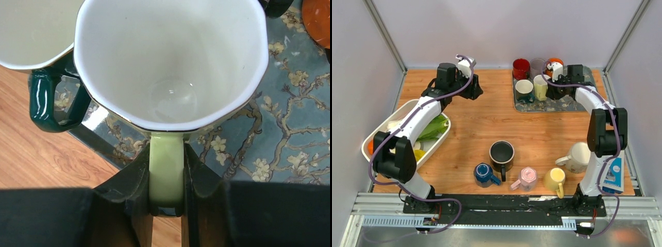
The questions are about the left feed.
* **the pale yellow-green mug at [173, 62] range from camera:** 15.9 cm.
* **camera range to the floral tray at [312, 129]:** 21.6 cm.
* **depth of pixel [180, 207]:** 10.2 cm.
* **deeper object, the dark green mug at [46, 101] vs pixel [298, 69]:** Pixel [298, 69].
